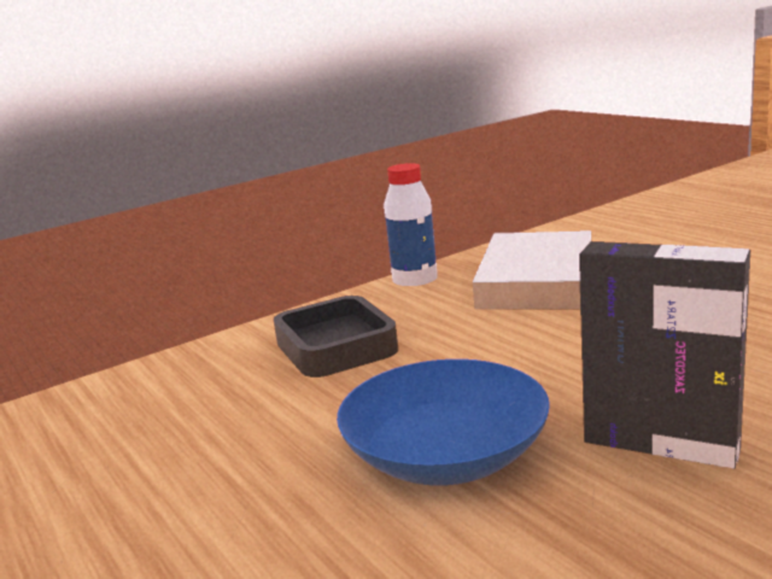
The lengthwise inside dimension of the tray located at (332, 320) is 3 in.
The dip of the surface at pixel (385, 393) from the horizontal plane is 54°.
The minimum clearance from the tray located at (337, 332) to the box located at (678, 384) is 7 in.
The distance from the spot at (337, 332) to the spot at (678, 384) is 12 in.
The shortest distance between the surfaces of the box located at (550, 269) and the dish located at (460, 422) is 6 in.
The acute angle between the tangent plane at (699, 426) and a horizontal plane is 90°.
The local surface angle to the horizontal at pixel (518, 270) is 0°.
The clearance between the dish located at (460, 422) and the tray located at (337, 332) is 3 in.
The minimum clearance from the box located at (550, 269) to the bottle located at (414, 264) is 2 in.
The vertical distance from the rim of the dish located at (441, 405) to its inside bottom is 1 in.
